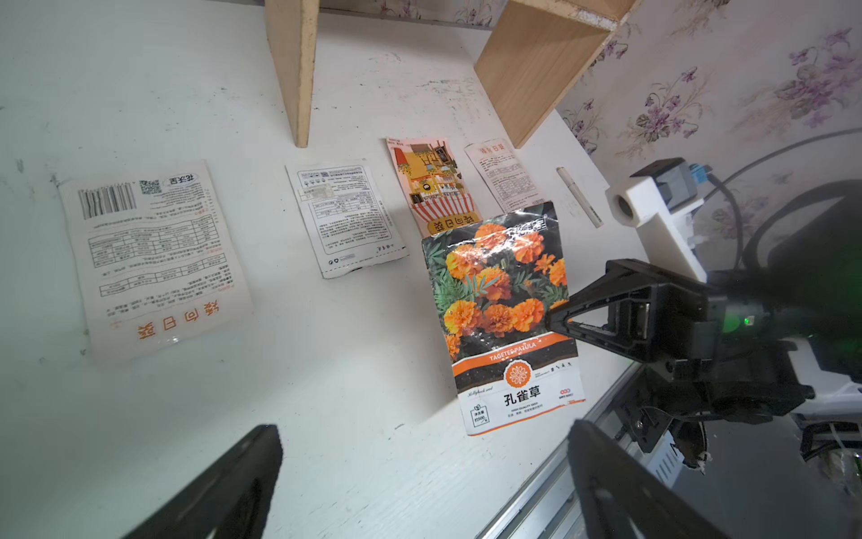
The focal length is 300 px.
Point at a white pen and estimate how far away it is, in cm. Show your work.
Position in the image: (561, 171)
Endpoints: (559, 167), (600, 226)
Apparent size = √((600 - 559)² + (226 - 167)²) = 72 px
Actual size ≈ 13.0 cm
Distance from the camera = focal length · actual size / apparent size = 300 · 13.0 / 72 = 54.2 cm
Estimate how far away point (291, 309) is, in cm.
30.3
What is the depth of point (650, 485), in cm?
6.8
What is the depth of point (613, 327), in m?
0.268
